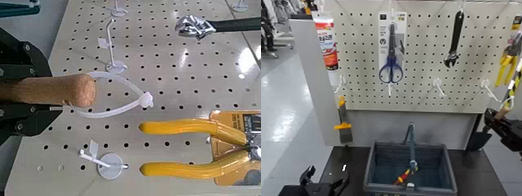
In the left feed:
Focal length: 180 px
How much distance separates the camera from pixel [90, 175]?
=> 23.1 centimetres
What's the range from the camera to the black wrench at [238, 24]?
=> 24.1 centimetres
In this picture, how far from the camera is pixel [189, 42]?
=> 35.5 centimetres
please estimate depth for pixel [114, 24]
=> 39.7 centimetres
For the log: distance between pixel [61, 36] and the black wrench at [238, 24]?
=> 33.4 centimetres
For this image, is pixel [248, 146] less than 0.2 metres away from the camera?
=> Yes
